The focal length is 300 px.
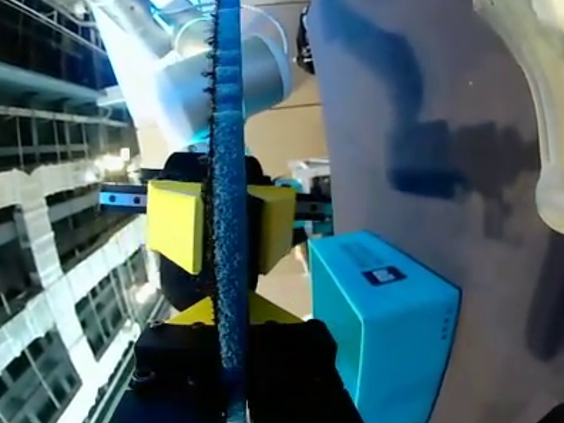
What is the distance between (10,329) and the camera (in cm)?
280.3

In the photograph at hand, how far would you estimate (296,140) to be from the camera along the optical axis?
2307mm

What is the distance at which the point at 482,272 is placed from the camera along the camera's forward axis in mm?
287

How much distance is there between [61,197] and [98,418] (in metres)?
4.59

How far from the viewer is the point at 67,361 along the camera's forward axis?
13.197ft

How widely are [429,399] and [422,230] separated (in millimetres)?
271

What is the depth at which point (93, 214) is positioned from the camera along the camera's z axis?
5458mm

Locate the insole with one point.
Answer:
[228,113]

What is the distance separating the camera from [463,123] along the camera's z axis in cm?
29.0

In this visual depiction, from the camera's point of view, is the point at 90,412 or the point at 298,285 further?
the point at 90,412

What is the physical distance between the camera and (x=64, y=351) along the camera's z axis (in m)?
3.97

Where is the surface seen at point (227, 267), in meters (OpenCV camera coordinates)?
(-0.013, 0.014, 0.072)

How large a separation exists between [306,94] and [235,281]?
2322mm

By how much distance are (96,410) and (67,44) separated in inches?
301.41

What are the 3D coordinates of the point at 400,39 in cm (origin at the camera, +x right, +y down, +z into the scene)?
(18.7, -24.5, 37.0)

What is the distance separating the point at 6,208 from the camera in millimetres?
3331

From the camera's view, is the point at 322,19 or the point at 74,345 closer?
the point at 322,19
